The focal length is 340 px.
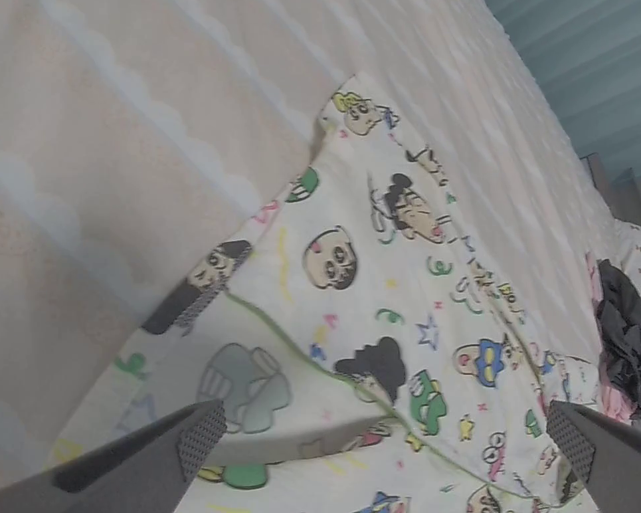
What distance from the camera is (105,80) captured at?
0.501 feet

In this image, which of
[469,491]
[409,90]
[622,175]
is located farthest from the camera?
[622,175]

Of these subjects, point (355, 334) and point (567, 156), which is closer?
point (355, 334)

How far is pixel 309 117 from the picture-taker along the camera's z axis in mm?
231

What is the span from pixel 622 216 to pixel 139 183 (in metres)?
1.957

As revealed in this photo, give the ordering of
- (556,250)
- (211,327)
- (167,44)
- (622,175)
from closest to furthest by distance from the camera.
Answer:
(211,327)
(167,44)
(556,250)
(622,175)

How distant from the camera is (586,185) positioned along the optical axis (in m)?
0.928

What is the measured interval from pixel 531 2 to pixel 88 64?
1.360 meters

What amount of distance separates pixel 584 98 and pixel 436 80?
123.1 centimetres

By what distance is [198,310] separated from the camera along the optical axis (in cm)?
15.6

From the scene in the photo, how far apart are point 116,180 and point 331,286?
125 mm

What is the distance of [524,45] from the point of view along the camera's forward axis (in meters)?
1.009

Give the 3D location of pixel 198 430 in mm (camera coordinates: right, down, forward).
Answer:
(-33, 45, 84)

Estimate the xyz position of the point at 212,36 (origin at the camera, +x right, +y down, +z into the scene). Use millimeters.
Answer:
(-75, -140, 198)

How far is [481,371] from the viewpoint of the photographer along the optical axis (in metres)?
0.268

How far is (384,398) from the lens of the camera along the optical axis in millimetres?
197

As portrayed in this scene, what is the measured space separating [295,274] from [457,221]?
199mm

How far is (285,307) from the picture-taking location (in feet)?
0.592

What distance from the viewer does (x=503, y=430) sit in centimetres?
26.6

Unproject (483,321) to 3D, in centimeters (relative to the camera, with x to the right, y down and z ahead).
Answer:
(14.9, 6.2, 29.3)

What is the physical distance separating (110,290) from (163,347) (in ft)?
0.106

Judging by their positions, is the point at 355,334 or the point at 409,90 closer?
the point at 355,334

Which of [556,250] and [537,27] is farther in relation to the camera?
[537,27]
